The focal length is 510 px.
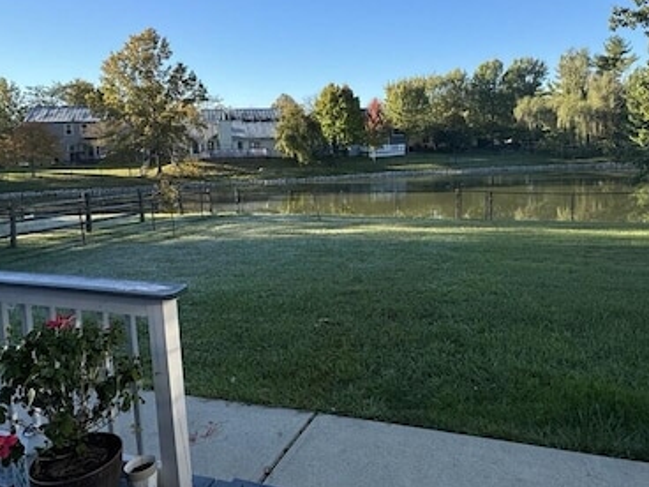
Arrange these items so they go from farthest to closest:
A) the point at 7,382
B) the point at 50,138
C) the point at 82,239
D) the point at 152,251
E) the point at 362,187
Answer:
the point at 50,138, the point at 362,187, the point at 82,239, the point at 152,251, the point at 7,382

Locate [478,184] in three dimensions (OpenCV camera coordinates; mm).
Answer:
(9372, -3641, 29775)

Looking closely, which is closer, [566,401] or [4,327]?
[4,327]

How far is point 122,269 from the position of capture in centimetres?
724

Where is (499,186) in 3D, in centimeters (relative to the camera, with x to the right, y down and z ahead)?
(968, -321, 2699)

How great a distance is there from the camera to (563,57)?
132ft

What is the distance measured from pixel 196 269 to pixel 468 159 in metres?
43.5

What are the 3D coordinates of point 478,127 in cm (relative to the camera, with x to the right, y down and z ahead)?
(1647, -1236, 5163)

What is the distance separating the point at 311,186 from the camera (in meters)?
31.7

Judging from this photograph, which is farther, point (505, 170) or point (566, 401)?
point (505, 170)

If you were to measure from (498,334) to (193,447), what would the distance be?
7.51 feet

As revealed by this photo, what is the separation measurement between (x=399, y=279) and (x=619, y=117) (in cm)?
3227

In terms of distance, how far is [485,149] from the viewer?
5427 centimetres

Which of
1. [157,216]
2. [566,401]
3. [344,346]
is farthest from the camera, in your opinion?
[157,216]

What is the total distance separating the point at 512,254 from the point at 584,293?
2251mm

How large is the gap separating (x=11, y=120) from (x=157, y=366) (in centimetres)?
4322

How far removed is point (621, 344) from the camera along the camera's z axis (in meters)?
3.48

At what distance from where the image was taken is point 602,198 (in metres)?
18.9

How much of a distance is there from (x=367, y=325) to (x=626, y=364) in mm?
1866

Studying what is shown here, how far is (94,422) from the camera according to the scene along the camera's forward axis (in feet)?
6.24

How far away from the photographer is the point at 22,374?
5.86 ft

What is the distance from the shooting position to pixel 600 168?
121 feet
